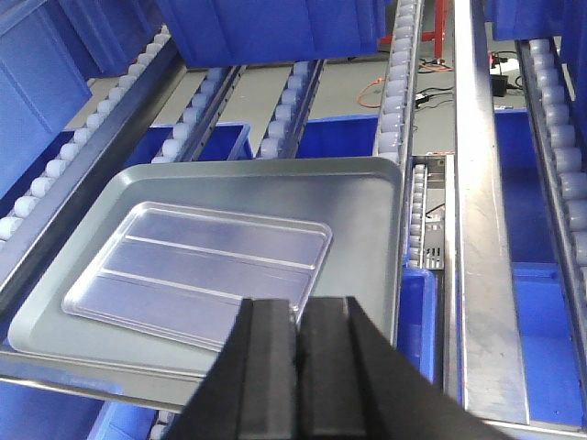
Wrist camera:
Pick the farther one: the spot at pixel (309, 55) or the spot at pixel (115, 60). The spot at pixel (115, 60)
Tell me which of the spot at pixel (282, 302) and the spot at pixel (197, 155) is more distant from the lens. The spot at pixel (197, 155)
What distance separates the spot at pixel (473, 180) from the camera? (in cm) Approximately 42.1 centimeters
